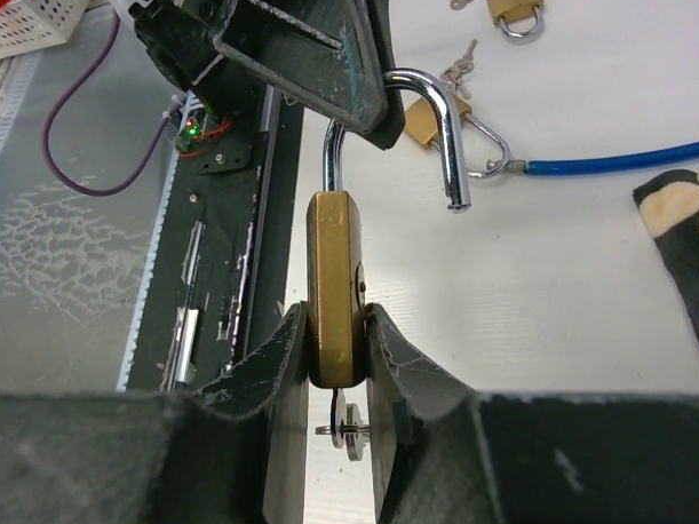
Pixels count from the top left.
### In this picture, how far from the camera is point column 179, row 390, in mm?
408

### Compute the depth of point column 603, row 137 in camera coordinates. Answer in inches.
14.7

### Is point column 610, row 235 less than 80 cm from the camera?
Yep.

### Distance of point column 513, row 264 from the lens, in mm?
358

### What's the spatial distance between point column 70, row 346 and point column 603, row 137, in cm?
55.5

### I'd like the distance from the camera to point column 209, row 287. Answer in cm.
44.1

